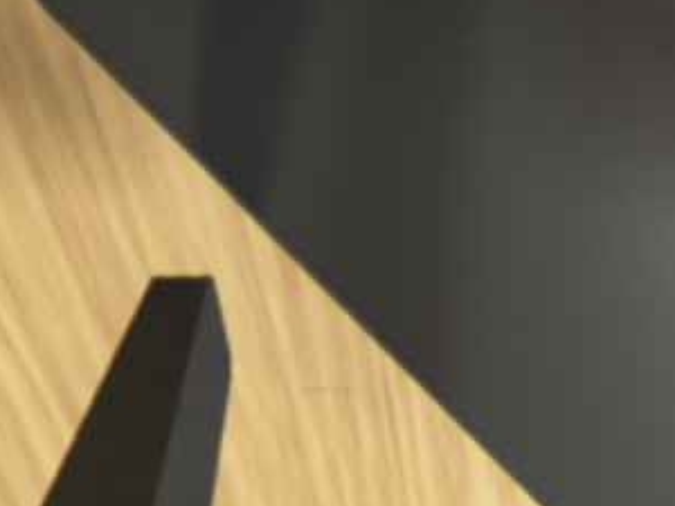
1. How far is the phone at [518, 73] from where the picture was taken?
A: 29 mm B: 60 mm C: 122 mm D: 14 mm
C
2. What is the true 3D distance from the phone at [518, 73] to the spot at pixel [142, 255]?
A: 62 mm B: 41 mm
A
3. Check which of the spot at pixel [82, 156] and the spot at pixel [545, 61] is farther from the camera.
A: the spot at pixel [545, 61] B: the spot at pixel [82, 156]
B
